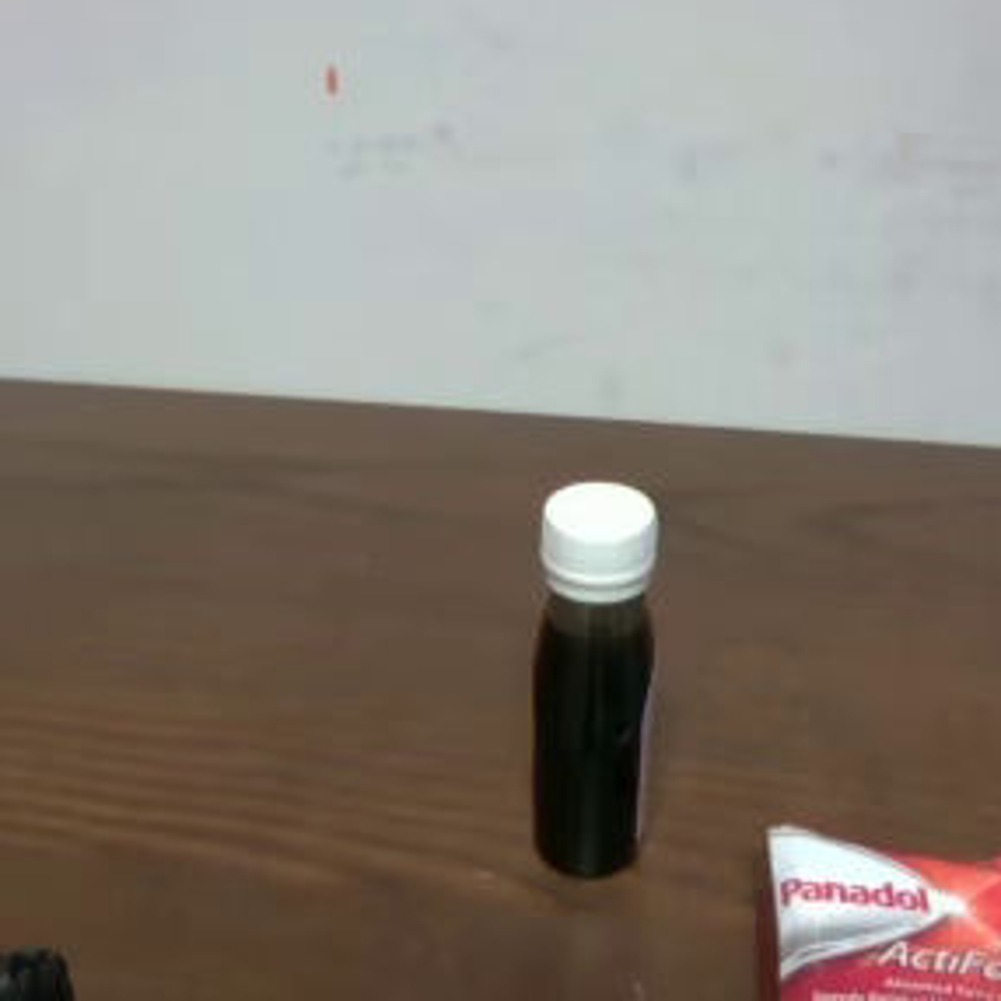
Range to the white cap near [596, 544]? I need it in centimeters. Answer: 28.4
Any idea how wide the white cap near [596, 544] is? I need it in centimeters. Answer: 2.8
